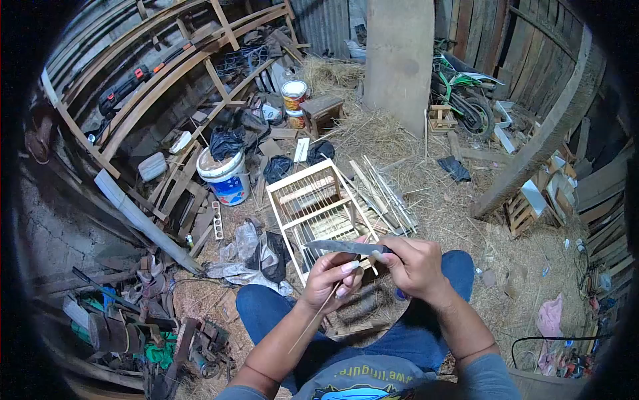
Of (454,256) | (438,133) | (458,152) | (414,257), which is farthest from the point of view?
(438,133)

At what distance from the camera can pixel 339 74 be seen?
1.633 m

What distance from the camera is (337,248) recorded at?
0.917 ft

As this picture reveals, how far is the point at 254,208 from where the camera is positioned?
1.281 m

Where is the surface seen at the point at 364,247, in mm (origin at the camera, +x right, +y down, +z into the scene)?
(54, 60, 292)

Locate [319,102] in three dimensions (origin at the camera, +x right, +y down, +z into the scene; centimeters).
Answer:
(-5.1, -70.6, 128.8)

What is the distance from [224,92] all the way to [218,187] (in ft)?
2.191

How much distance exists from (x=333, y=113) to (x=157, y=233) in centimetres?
144.3

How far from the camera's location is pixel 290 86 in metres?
1.318

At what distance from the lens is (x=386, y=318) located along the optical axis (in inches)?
33.25

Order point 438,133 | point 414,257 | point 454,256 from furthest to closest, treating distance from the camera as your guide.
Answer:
point 438,133
point 454,256
point 414,257

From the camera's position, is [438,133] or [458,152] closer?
[458,152]

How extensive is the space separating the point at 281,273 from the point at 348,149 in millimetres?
912

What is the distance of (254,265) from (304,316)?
0.777m

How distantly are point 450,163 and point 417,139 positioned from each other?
1.032 ft

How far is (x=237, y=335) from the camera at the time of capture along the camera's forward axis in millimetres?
838

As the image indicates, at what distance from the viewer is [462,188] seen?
1099 mm

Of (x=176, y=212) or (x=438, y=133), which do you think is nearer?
(x=176, y=212)

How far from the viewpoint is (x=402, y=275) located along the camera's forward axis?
275 mm

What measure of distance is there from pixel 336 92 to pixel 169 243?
1713 millimetres

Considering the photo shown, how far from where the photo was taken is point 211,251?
3.662ft

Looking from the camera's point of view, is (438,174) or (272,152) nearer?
(438,174)

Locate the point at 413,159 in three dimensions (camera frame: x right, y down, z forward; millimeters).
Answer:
(581, -309, 1270)
